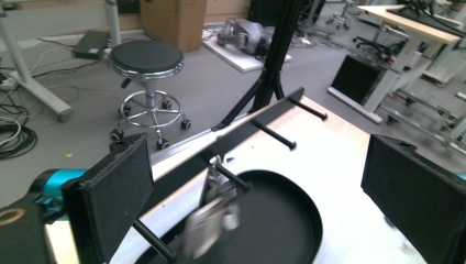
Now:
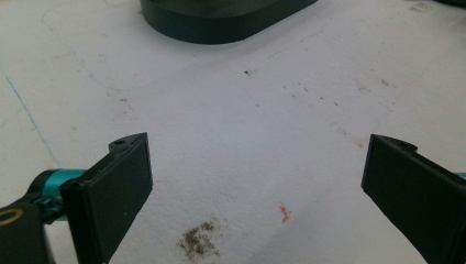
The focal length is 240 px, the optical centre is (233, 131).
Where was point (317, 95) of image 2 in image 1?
out of view
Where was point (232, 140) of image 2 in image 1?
out of view
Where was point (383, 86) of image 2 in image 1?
out of view
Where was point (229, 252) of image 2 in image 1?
out of view
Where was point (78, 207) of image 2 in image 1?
on the gripper
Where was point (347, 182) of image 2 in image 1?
out of view
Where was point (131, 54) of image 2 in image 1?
out of view
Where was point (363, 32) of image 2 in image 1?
out of view
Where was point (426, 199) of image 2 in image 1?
on the gripper
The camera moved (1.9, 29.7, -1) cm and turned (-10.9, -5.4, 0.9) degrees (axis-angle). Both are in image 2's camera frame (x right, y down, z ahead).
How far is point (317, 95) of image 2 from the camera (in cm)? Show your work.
In image 1: out of view, so can't triangulate
Depth ≈ 22.9 cm
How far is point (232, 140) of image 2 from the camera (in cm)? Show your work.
In image 1: out of view, so can't triangulate
Depth ≈ 18.5 cm
